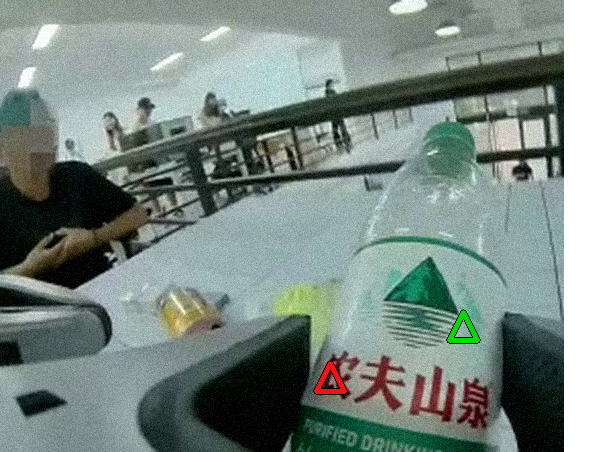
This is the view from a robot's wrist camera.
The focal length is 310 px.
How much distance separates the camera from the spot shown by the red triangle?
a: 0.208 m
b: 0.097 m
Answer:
b
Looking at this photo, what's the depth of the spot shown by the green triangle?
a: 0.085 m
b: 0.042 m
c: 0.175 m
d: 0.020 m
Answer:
a
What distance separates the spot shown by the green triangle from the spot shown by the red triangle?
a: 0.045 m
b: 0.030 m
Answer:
a
